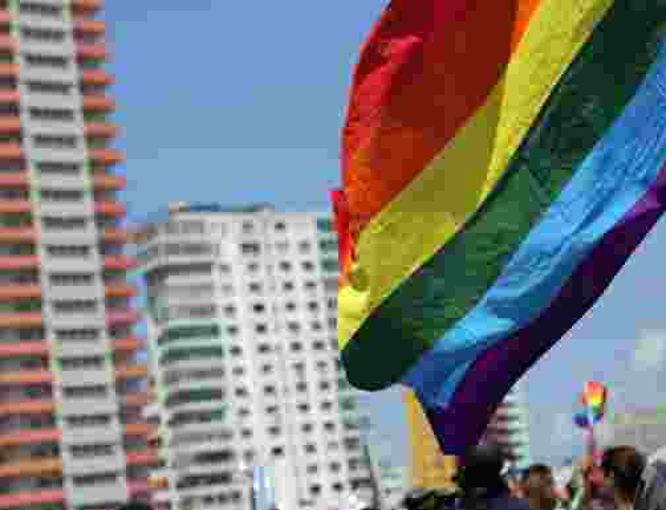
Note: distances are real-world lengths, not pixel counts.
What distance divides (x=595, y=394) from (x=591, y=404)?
734mm

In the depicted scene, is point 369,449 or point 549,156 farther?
point 369,449

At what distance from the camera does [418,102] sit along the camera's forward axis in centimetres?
848

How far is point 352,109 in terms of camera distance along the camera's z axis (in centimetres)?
864

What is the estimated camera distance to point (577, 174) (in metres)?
7.71

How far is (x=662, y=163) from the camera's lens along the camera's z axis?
738 cm

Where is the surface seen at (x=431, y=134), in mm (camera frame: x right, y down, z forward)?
(343, -419, 8447)

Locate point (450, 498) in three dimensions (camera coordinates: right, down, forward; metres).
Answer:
(0.52, 1.08, 10.76)

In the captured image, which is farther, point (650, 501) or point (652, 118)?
point (652, 118)

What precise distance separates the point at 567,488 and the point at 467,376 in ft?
46.0

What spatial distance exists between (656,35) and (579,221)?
26.8 inches

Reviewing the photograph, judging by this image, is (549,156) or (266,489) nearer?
(549,156)

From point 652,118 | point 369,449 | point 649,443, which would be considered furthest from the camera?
point 649,443

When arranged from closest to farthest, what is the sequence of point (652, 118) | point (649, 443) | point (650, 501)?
point (650, 501) → point (652, 118) → point (649, 443)

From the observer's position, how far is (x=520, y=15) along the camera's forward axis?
809 centimetres

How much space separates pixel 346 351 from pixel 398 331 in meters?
0.20

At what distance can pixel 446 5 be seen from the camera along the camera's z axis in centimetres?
836

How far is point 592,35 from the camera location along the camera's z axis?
7736 mm

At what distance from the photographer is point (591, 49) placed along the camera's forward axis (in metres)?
7.76

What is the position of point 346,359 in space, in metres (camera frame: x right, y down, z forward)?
(0.05, 0.36, 8.32)

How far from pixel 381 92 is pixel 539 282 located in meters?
1.15

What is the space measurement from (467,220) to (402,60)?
70 centimetres

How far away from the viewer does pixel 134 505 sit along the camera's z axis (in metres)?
10.2
